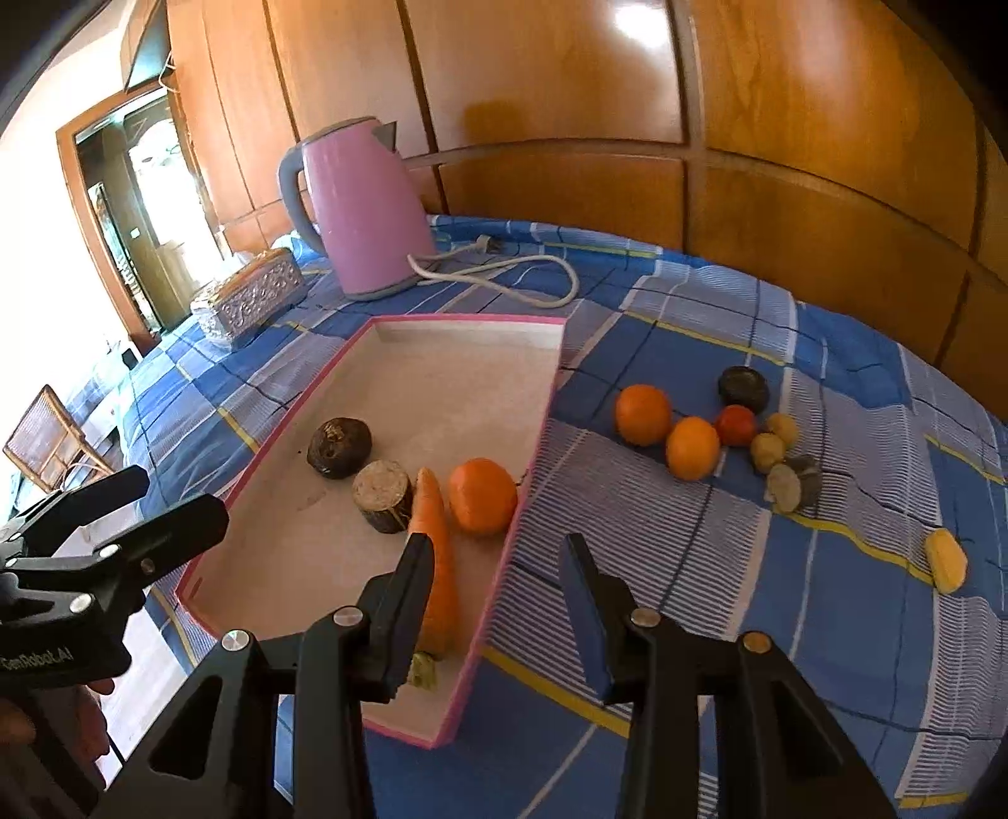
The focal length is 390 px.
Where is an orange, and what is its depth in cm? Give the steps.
Location: (481, 487)
Endpoints: (482, 458), (482, 536)
Size in the image = 536 - 458 = 78 px
True size ≈ 4.0 cm
Distance from the camera = focal length × true size / size in the image = 390 × 4.0 / 78 = 20.0 cm
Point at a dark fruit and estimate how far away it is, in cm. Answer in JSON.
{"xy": [341, 445], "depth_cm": 24.2}
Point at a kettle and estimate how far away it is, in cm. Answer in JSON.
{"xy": [369, 211], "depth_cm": 39.3}
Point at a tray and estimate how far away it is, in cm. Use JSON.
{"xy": [446, 390], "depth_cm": 30.0}
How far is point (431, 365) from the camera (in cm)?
32.8
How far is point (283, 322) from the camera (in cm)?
49.6
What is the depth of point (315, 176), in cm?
35.8
